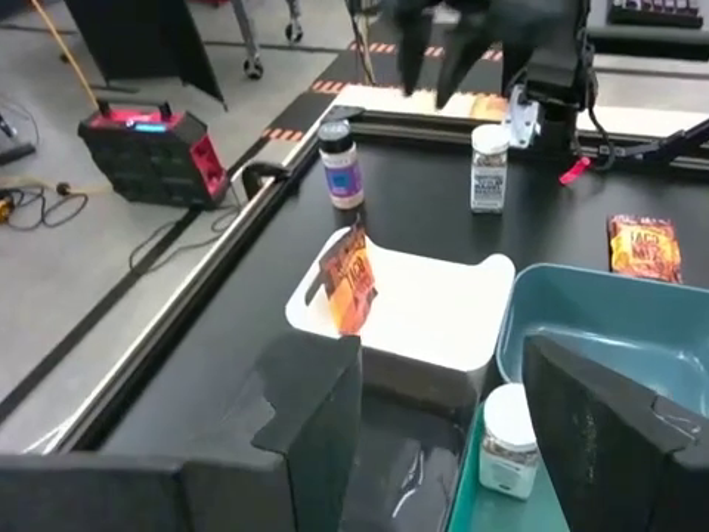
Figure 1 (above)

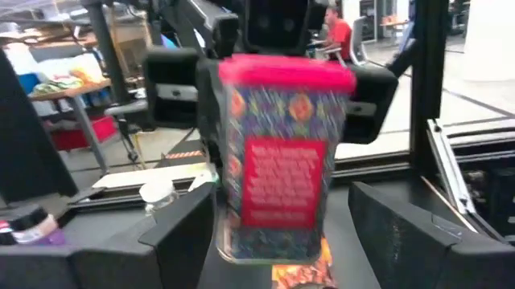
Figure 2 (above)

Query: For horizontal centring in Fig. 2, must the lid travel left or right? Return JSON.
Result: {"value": "right"}
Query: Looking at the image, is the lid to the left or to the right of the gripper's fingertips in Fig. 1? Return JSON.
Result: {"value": "right"}
